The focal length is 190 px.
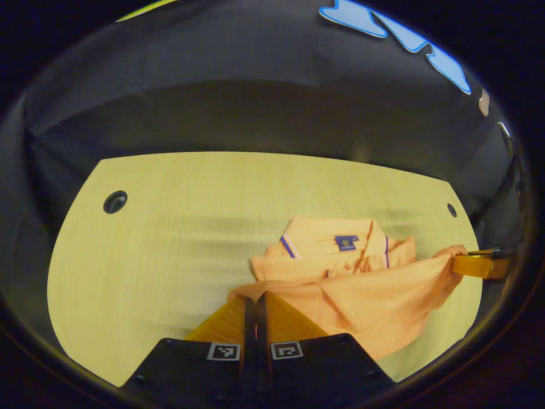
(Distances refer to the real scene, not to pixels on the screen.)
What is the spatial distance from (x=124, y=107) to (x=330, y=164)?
46.2cm

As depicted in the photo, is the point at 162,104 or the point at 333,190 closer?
the point at 162,104

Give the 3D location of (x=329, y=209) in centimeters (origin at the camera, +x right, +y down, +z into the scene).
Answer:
(10.7, 0.9, 33.3)

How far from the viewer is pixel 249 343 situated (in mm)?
62

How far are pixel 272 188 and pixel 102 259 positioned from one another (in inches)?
13.52

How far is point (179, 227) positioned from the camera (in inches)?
10.25

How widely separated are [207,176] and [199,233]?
0.13 meters

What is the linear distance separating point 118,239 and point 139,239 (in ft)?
0.15

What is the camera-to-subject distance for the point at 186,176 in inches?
12.31

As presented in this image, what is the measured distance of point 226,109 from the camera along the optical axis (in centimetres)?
27.5

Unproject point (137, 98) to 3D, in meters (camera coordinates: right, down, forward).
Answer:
(-0.240, -0.228, 0.216)

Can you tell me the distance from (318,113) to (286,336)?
0.36m

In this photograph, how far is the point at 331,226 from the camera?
0.996ft

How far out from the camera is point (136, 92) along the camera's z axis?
0.21 meters

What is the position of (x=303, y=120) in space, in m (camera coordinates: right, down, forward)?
(0.060, -0.177, 0.310)

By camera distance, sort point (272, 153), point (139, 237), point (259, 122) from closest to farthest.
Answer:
point (139, 237), point (259, 122), point (272, 153)

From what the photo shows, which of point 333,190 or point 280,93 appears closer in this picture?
point 280,93

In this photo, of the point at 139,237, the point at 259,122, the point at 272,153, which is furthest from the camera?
the point at 272,153

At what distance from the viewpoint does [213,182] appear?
0.32 m

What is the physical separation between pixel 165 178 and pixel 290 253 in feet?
0.90

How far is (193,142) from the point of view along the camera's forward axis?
1.058 ft

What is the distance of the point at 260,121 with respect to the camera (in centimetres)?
30.4

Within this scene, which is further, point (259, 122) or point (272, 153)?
point (272, 153)
